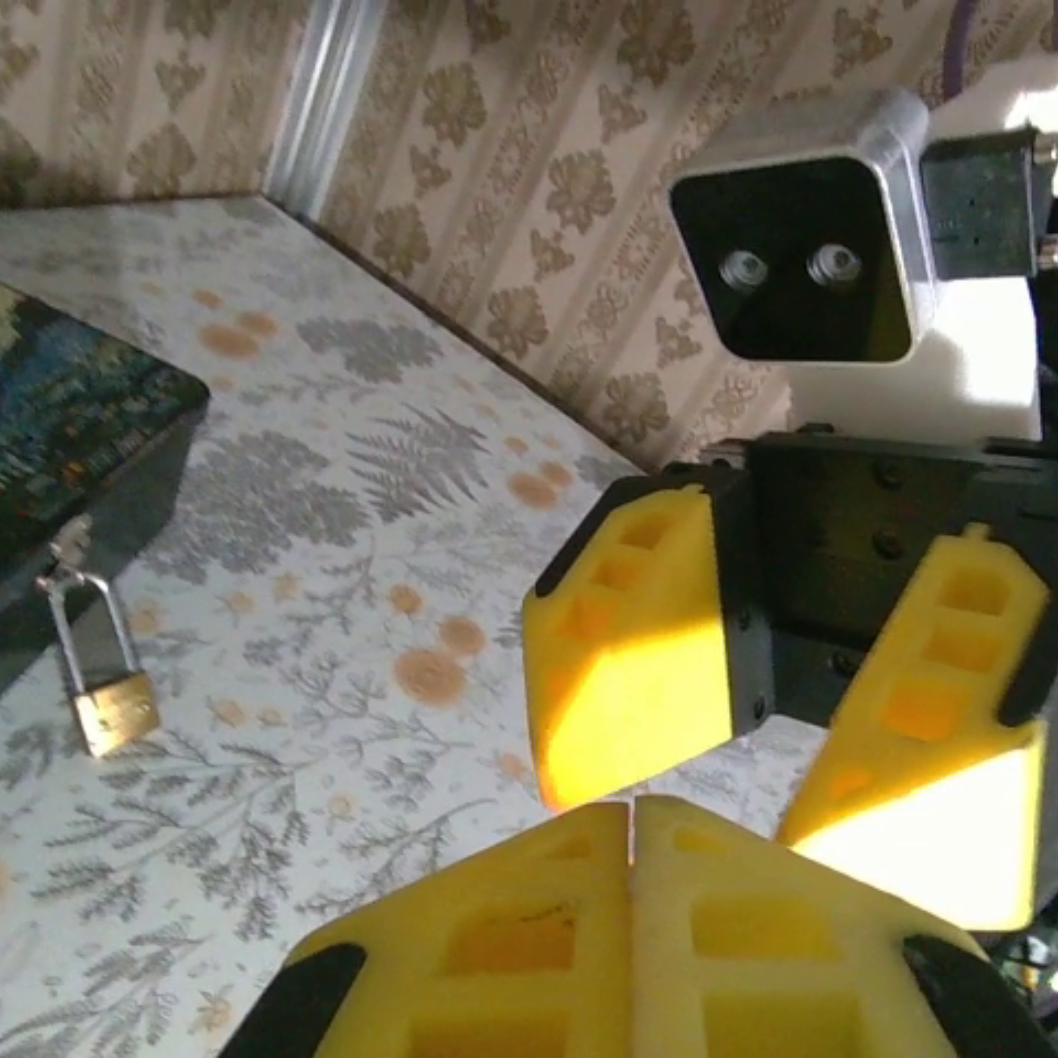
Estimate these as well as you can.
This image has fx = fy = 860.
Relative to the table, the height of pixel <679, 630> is 251 mm.
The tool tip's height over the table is 272 mm.
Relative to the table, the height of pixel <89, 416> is 86 mm.
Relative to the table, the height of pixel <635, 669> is 248 mm.
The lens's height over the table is 344 mm.
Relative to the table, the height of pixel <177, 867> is 0 mm.
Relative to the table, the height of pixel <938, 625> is 291 mm.
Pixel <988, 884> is 274 mm above the table.
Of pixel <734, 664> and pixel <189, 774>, pixel <189, 774> is lower.
